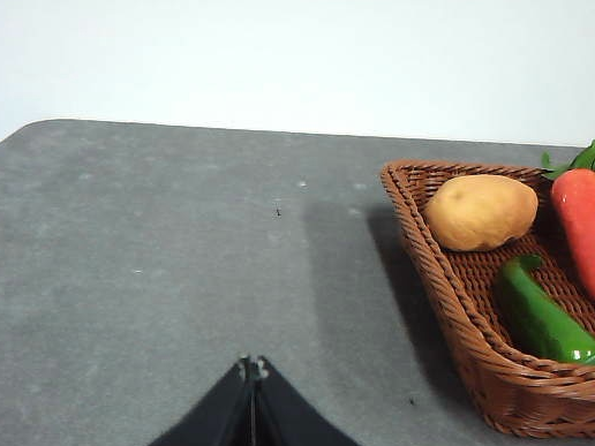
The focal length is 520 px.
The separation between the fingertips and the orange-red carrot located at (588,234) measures 0.366 m.
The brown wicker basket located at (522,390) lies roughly 0.167 m from the fingertips.
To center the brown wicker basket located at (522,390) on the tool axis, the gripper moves 0.123 m to the right and 0.065 m down.
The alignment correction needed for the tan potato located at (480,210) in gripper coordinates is 0.175 m to the right and 0.028 m down.
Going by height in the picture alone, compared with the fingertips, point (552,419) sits lower.
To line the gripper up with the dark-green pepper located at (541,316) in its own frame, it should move 0.172 m to the right and 0.065 m down.
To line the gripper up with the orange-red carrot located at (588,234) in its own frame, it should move 0.251 m to the right and 0.043 m down.
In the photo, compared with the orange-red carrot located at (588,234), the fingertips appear lower.
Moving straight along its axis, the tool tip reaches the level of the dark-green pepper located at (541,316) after 0.169 m.
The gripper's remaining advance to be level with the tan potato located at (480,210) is 0.281 m.
